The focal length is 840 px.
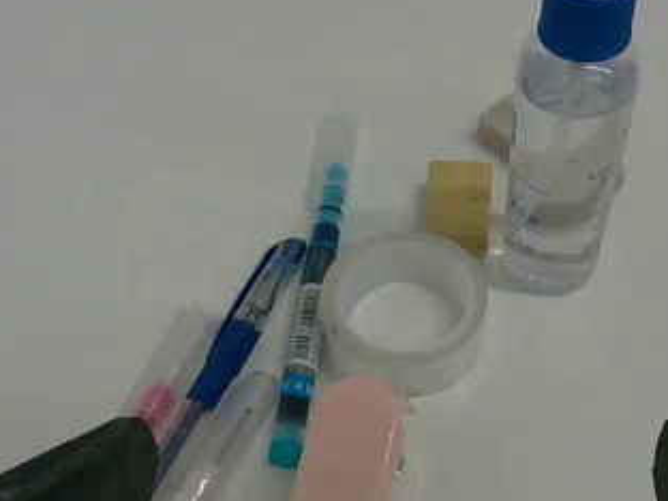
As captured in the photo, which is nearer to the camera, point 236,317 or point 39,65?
point 236,317

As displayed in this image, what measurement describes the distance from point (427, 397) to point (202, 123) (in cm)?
14.8

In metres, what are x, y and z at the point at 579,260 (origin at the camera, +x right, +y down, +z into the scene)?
(0.075, 0.003, 0.252)

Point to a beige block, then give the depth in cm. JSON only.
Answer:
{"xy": [459, 206], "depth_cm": 27.9}

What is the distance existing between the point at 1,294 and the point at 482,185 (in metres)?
0.16

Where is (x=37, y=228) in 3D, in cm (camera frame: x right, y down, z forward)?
(-10.3, -0.7, 30.8)

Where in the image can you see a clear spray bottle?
[574,142]

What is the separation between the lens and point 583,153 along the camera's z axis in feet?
0.71

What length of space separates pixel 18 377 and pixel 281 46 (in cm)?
17.1

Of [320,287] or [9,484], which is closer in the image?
[9,484]

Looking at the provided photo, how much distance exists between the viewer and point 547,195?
23.1cm

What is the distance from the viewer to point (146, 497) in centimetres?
15.2

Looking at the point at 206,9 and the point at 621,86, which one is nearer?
the point at 621,86

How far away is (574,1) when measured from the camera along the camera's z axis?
0.628ft

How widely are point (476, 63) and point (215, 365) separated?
0.547ft

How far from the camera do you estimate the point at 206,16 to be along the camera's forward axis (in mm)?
377

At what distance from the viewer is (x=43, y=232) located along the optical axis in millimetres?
306

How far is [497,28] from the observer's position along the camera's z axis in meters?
0.35

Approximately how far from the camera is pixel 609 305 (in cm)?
25.8
